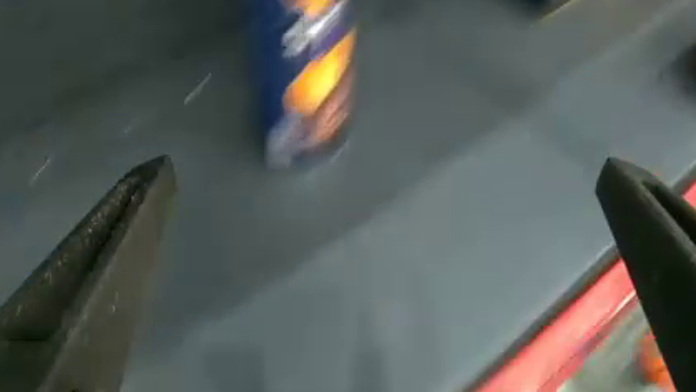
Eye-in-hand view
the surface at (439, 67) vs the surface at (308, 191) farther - The surface at (439, 67)
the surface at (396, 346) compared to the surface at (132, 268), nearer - The surface at (132, 268)
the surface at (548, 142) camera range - 15.1 inches
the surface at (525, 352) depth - 11.9 inches
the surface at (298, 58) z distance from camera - 12.3 inches
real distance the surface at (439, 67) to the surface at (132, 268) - 13.9 inches
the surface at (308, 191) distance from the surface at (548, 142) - 6.8 inches
